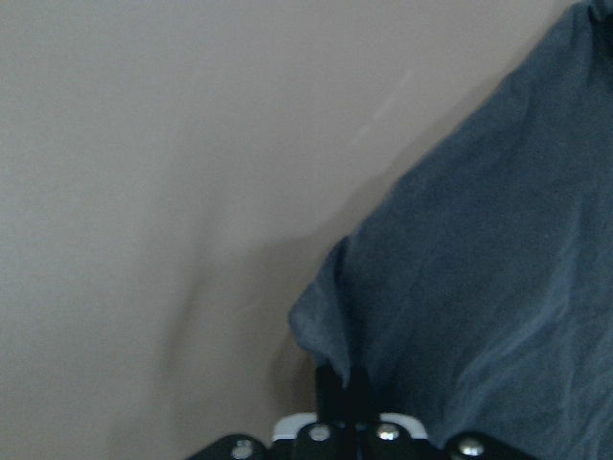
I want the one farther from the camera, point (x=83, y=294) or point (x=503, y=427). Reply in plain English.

Looking at point (x=83, y=294) and point (x=503, y=427), the one further back is point (x=503, y=427).

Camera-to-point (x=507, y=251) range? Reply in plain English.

The distance from the camera to point (x=507, y=251) comes out to 8.2 inches.

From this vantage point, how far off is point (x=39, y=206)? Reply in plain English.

Point (x=39, y=206) appears at a camera distance of 5.4 inches.

